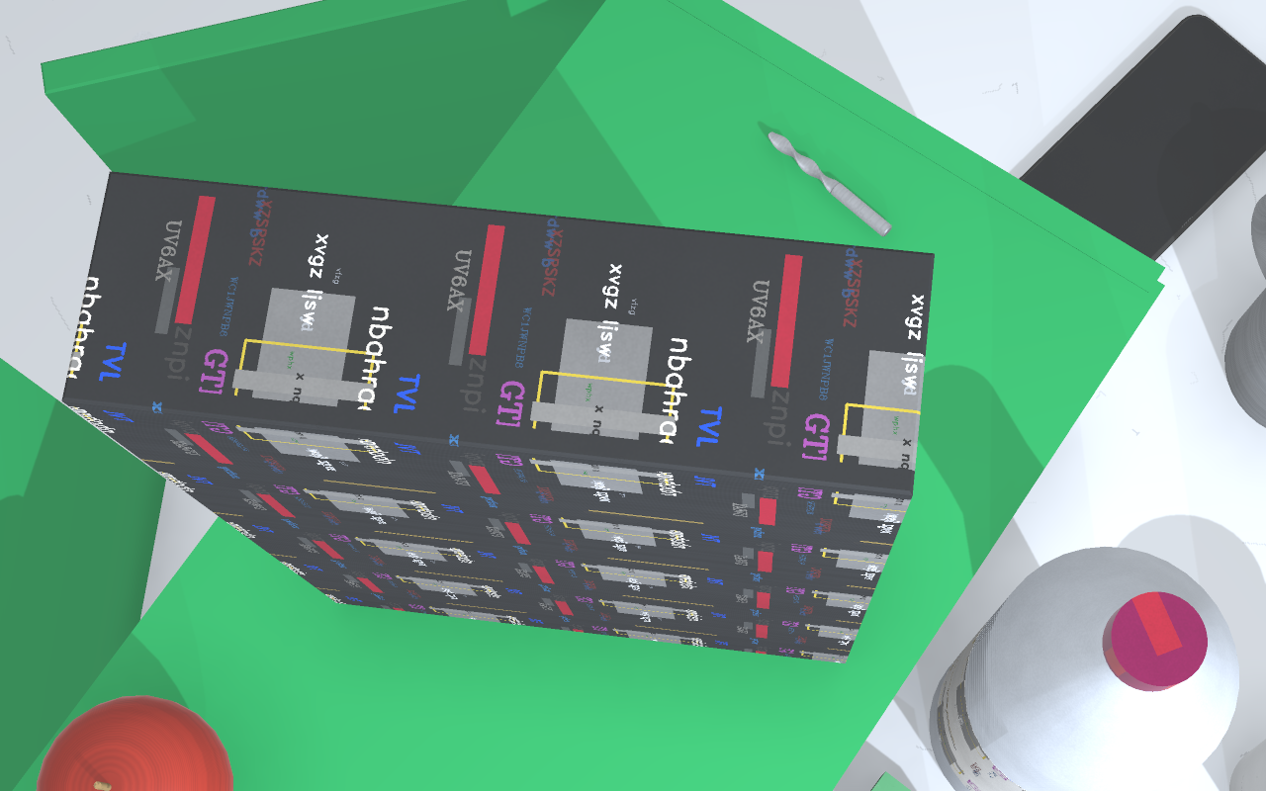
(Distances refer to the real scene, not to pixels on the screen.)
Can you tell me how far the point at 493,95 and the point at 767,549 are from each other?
41.6cm

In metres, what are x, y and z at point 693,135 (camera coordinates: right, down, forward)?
(0.024, -0.101, 0.740)

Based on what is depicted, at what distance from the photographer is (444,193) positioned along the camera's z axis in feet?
3.100

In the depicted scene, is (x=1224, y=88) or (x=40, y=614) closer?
(x=40, y=614)

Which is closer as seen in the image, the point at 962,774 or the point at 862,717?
the point at 862,717

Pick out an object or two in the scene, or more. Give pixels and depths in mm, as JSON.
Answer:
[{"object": "bottle", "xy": [1089, 681], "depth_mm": 632}]

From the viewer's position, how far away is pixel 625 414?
0.410 m

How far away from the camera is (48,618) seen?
2.689 feet

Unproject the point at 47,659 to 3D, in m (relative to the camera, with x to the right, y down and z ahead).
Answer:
(-0.253, 0.114, 0.823)

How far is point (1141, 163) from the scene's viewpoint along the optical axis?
962mm

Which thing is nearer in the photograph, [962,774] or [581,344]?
[581,344]

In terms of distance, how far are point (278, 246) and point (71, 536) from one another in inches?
17.87

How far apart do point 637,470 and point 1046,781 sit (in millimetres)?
339

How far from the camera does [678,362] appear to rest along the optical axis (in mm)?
413

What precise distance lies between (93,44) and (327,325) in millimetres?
666

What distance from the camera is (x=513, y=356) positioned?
0.415 metres

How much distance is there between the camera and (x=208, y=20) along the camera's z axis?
1.023 meters

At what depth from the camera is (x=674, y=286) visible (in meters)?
0.417
